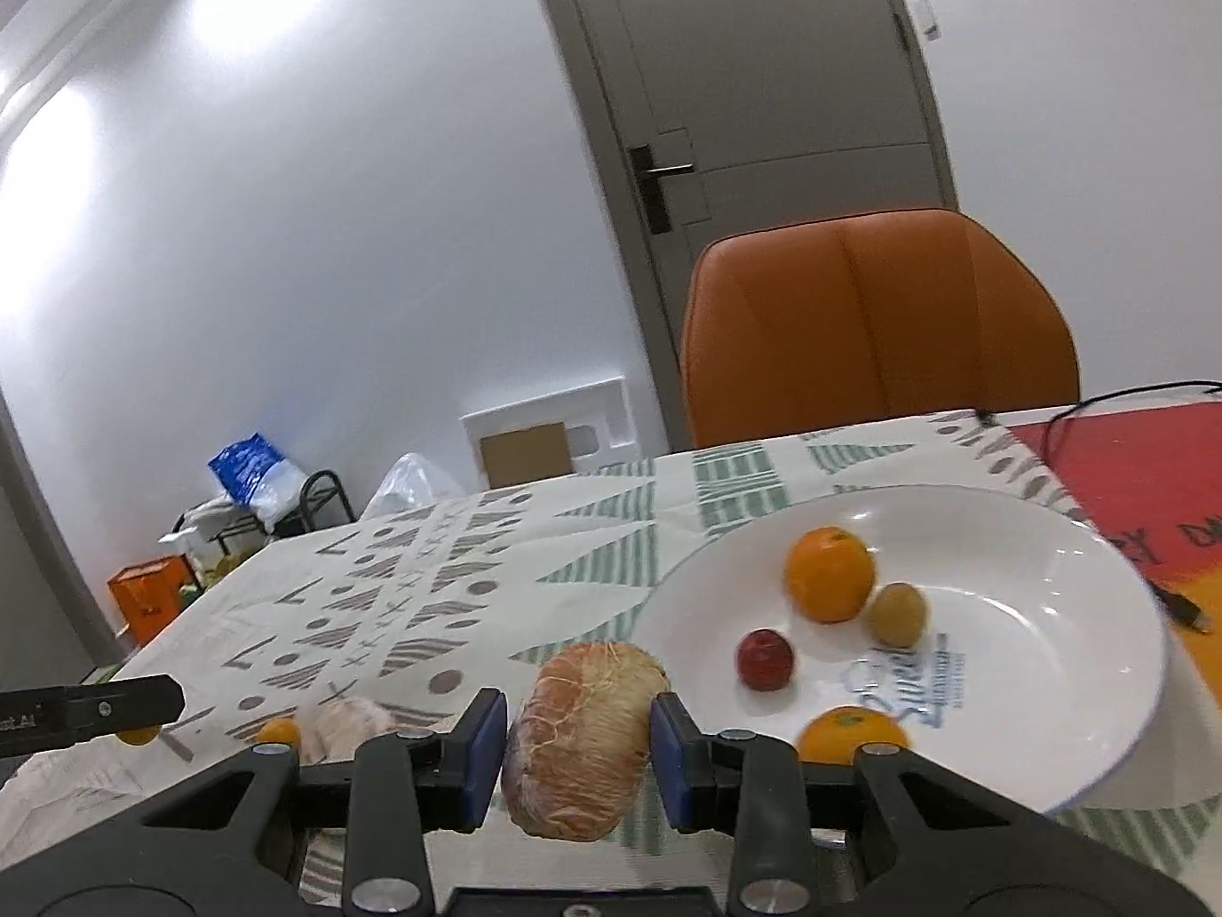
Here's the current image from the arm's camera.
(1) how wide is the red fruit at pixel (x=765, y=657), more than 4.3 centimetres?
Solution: nope
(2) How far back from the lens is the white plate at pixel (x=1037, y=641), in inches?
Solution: 8.5 inches
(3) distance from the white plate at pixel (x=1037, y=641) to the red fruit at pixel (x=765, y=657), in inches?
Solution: 4.5 inches
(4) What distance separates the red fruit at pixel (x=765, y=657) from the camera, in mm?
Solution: 247 millimetres
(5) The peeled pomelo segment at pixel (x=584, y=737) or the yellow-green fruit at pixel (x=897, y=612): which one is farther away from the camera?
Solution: the yellow-green fruit
